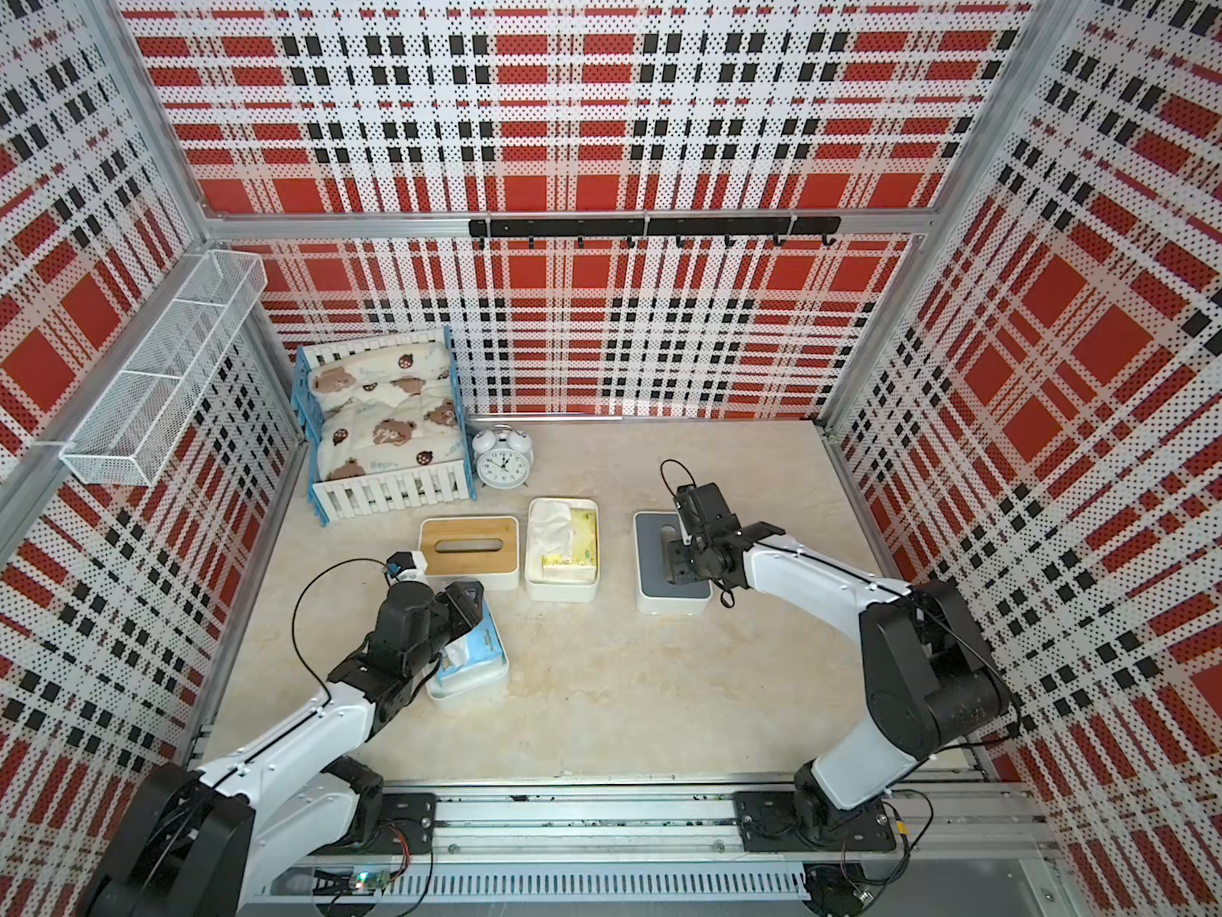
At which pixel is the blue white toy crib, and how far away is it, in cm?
(384, 427), 109.1 cm
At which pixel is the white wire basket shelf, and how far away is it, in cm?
(134, 427), 70.9 cm
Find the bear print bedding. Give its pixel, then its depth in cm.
(381, 411), 113.3 cm
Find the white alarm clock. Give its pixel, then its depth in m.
(505, 455), 1.061 m
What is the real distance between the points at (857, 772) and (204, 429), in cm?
104.7
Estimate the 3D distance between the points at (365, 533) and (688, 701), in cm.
64.7
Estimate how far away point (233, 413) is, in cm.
103.4
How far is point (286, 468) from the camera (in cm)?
122.2
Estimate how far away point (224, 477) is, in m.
1.001
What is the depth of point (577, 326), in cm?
111.6
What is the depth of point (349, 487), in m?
1.015
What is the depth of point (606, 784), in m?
0.796
